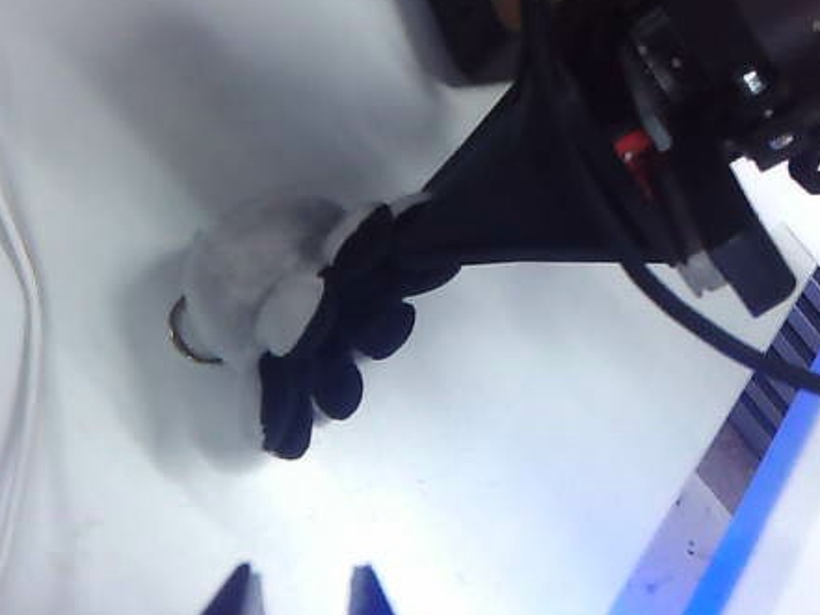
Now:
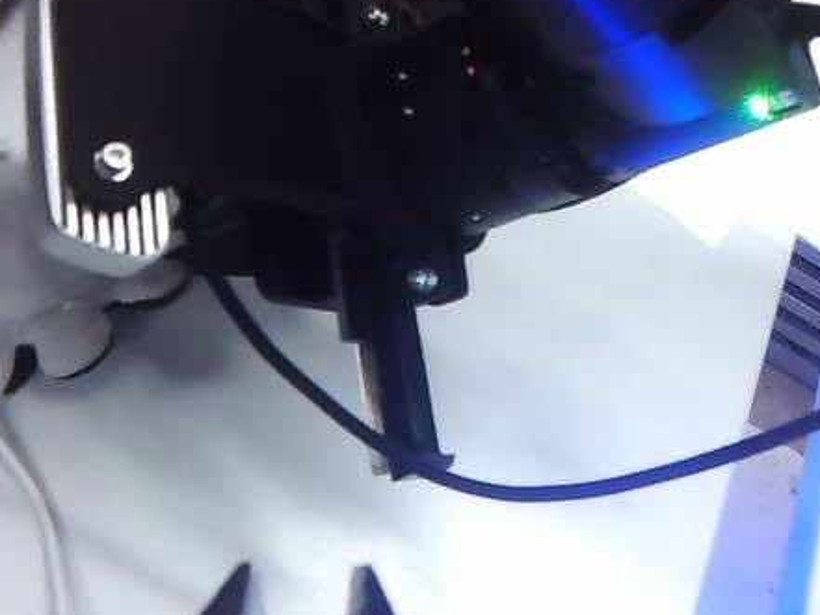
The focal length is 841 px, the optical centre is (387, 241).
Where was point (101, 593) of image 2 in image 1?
[73, 400]
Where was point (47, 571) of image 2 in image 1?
[24, 362]
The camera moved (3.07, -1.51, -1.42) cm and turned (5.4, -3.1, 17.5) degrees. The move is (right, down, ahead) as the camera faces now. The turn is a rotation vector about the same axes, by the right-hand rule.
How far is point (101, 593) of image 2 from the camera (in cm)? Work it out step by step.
Same point in image 1: (73, 400)
Lens distortion: small
Corrected for the turn = (73, 400) rotated by (-5.4, 3.1, -17.5) degrees = (190, 561)
Disparity in x = 190 - 101 = 89 px
Pixels from centre = 190 - 387 = -197 px
Depth = (focal length * move right - pixels from centre * move ahead) / disparity = (841 * 3.07 - (-197) * (-1.42)) / 89 = (2581.87 - 279.74) / 89 = 2302.13 / 89 = 25.9 cm
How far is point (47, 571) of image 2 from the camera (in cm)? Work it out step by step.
Same point in image 1: (24, 362)
Lens distortion: small
Corrected for the turn = (24, 362) rotated by (-5.4, 3.1, -17.5) degrees = (133, 538)
Disparity in x = 133 - 47 = 86 px
Pixels from centre = 133 - 387 = -254 px
Depth = (focal length * move right - pixels from centre * move ahead) / disparity = (841 * 3.07 - (-254) * (-1.42)) / 86 = (2581.87 - 360.68) / 86 = 2221.19 / 86 = 25.8 cm
